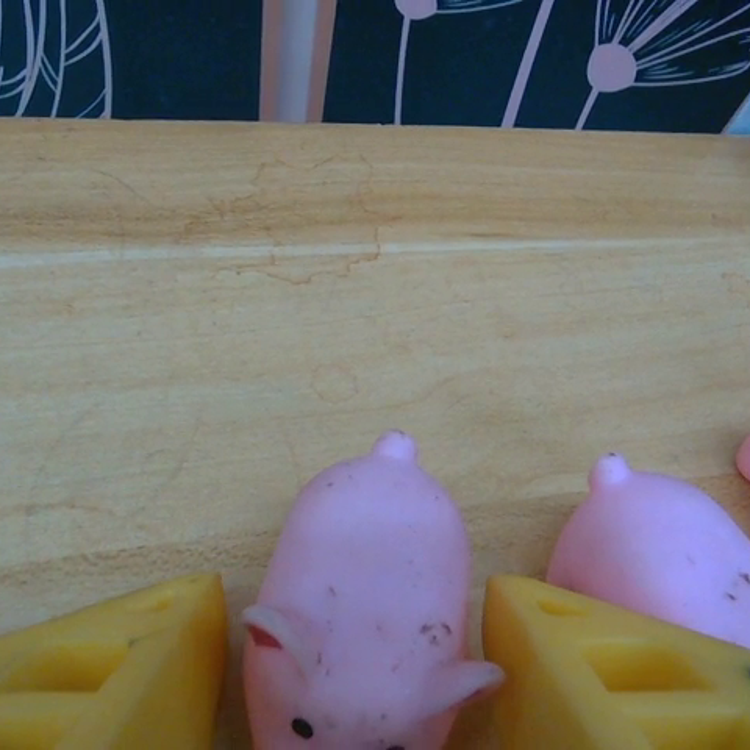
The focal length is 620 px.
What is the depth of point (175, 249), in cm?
14.4
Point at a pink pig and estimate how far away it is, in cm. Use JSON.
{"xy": [357, 663], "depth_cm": 7.3}
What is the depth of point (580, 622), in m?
0.074
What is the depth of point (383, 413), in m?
0.126
